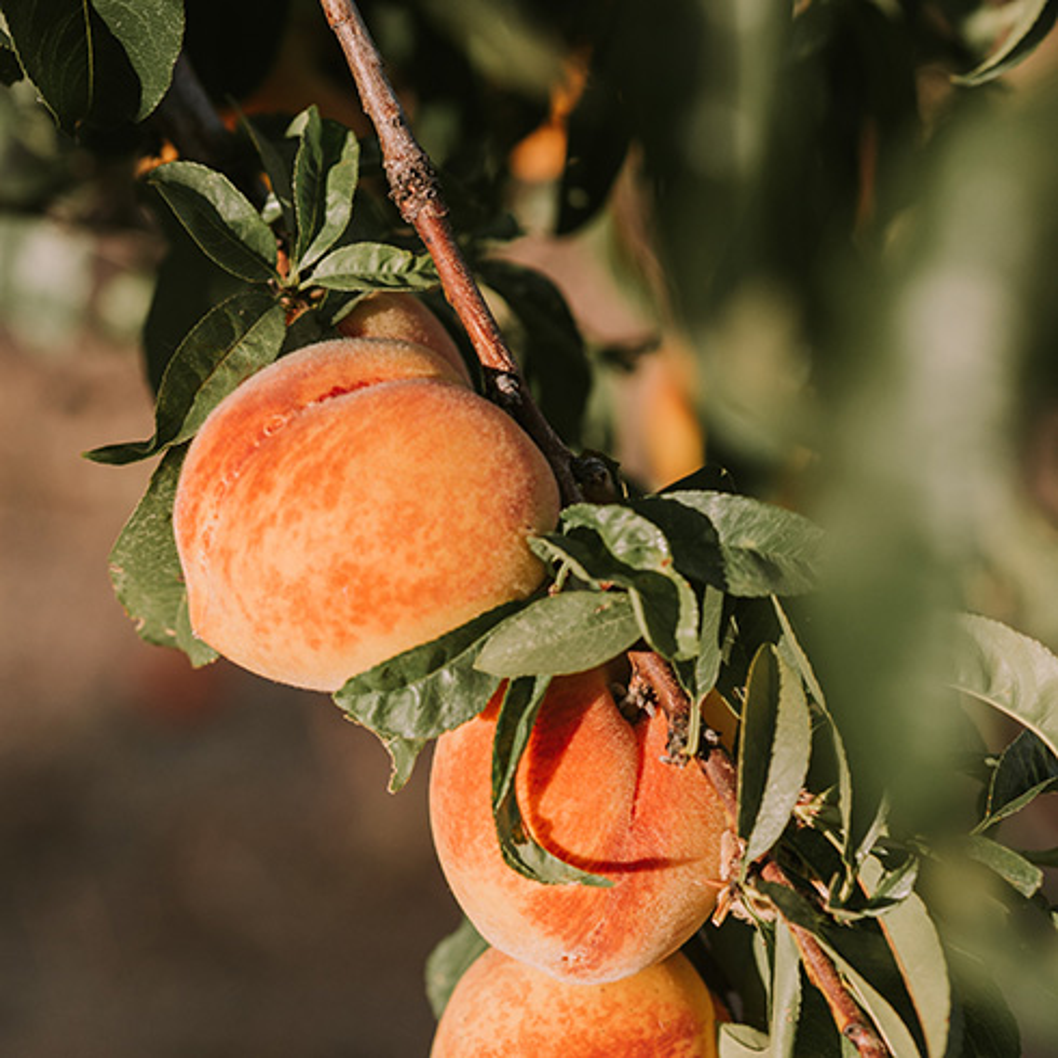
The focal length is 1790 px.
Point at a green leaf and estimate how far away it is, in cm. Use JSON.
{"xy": [771, 752], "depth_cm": 36.4}
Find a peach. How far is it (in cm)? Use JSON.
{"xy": [355, 512], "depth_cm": 35.8}
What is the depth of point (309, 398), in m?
0.379
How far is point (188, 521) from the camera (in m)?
0.382
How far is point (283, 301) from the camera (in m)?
0.412
